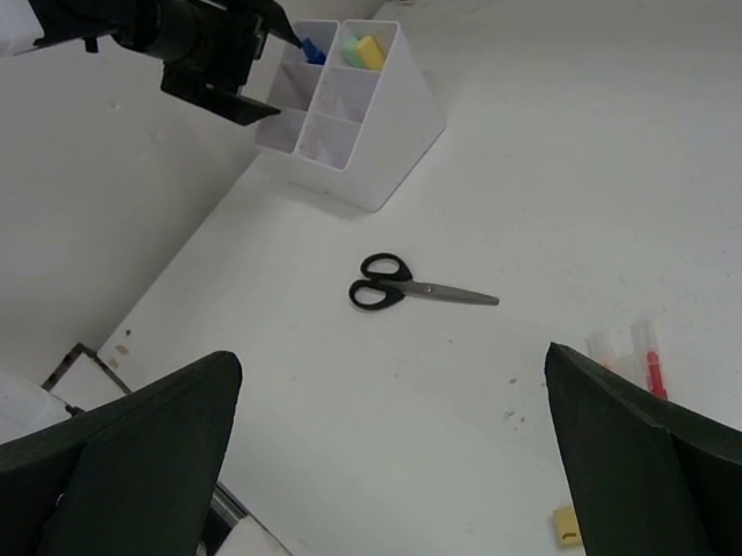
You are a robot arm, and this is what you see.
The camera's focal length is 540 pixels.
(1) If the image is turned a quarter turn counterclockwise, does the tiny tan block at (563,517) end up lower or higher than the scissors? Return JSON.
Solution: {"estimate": "higher"}
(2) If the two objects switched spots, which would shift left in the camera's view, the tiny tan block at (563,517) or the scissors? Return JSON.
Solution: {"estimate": "the tiny tan block"}
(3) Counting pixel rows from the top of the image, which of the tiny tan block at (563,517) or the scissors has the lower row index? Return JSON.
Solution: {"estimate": "the scissors"}
